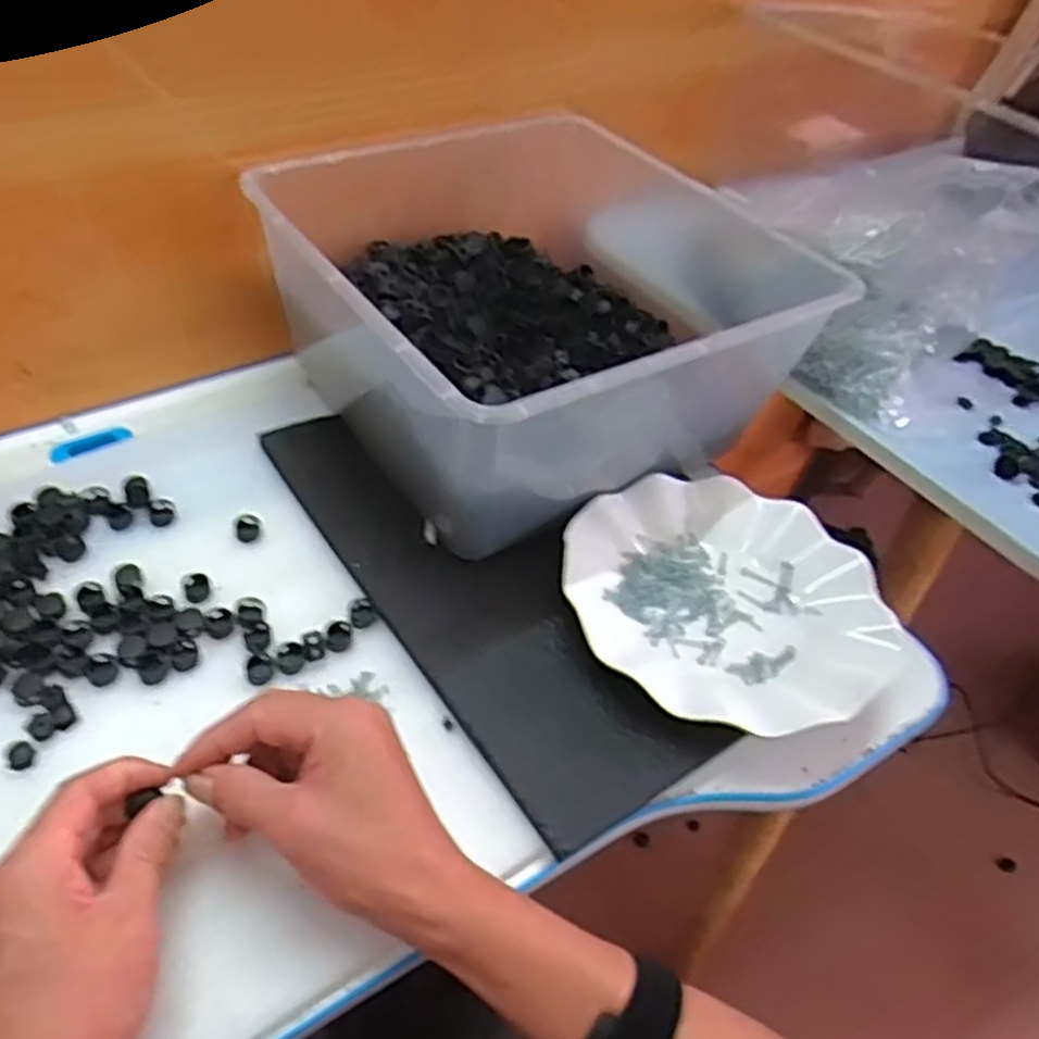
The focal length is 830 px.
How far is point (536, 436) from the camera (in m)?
0.502
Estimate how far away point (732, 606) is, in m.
0.487
